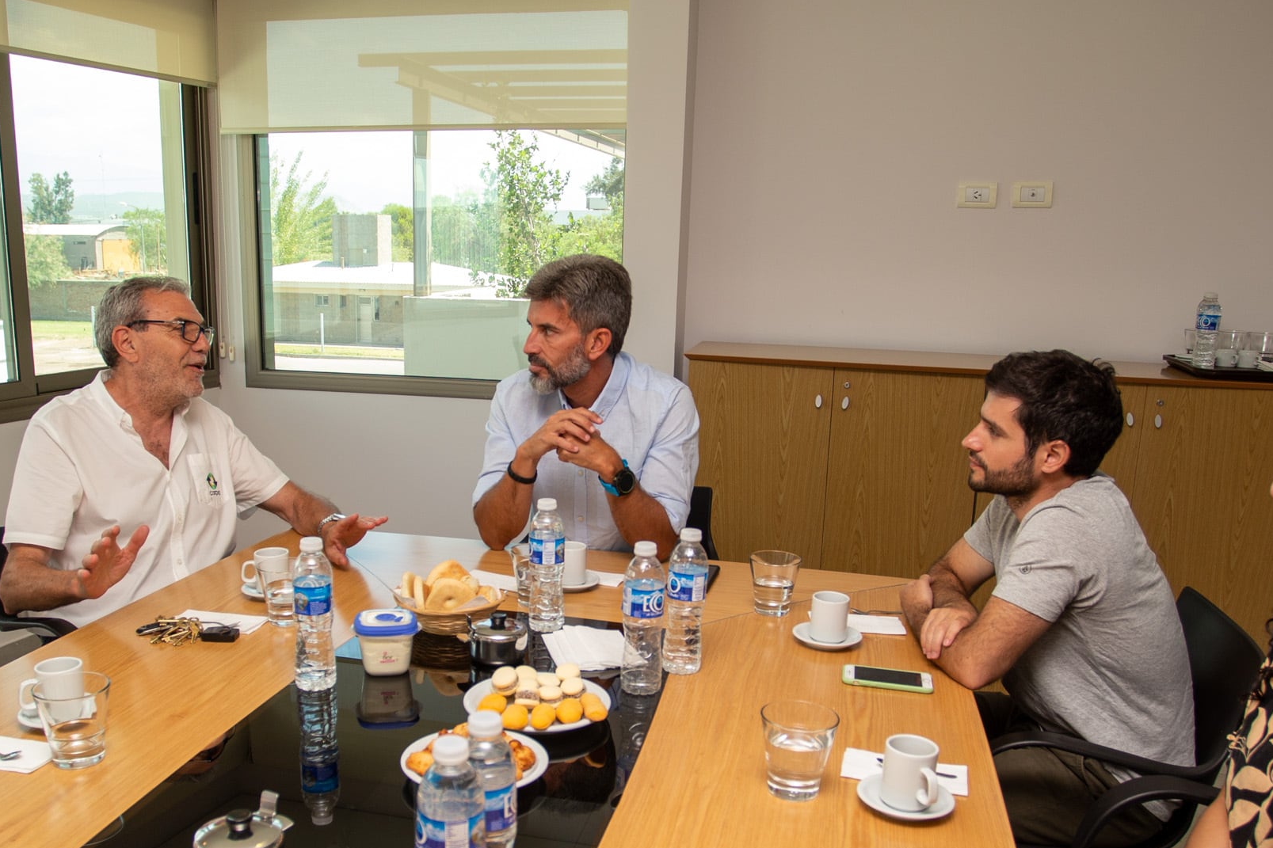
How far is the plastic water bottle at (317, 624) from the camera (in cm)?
193.2
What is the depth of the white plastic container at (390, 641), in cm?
200.0
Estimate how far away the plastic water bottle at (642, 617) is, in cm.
211.7
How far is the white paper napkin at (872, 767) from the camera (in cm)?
170.5
